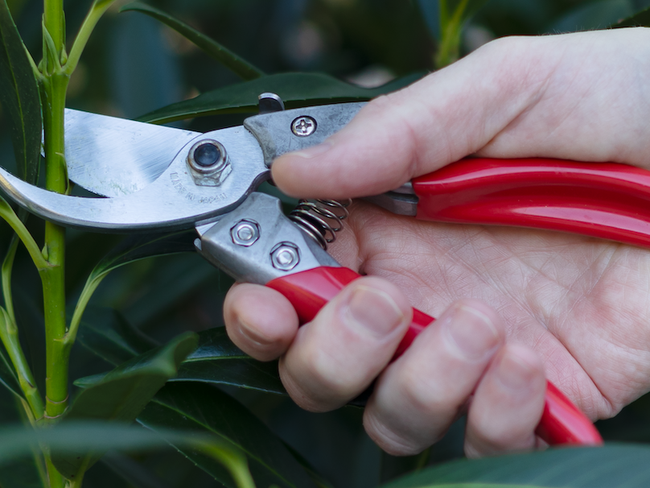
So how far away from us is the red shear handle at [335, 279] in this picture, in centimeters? 43.5 centimeters.
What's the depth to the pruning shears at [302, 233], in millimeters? 448 millimeters.
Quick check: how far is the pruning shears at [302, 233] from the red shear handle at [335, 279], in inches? 0.8 inches.
